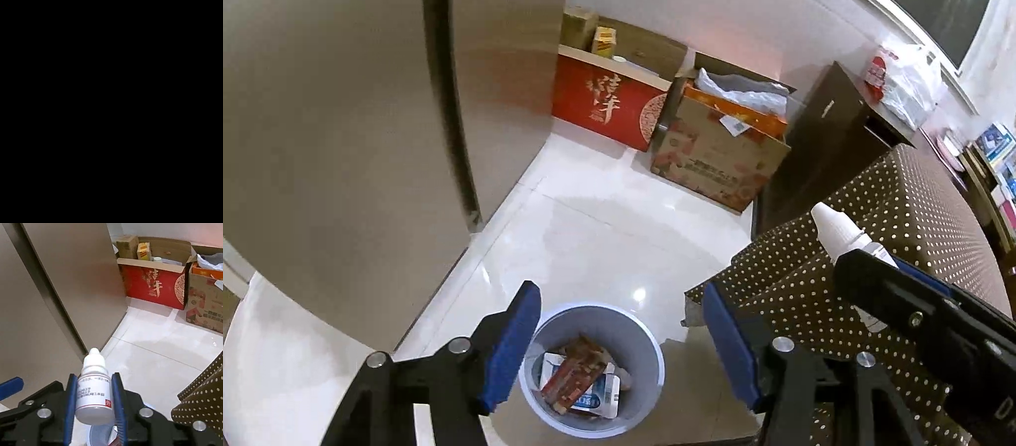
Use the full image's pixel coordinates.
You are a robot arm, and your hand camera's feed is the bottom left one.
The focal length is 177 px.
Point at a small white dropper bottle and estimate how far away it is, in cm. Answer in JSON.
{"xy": [93, 392], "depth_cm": 9.9}
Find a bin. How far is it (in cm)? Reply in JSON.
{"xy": [99, 441], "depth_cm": 56.8}
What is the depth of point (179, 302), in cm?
100.5
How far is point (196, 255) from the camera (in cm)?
75.4
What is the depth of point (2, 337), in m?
0.53
